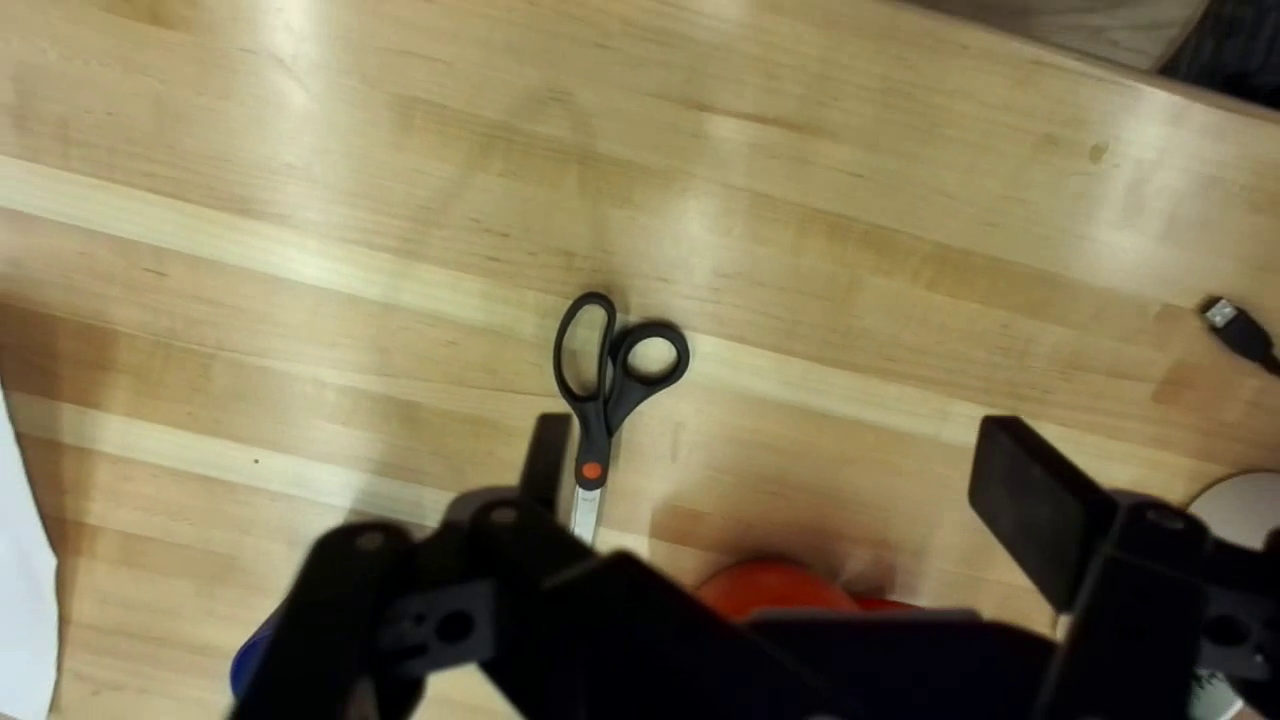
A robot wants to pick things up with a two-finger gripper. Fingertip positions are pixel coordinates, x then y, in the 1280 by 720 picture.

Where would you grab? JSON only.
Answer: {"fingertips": [[544, 309], [669, 404]]}

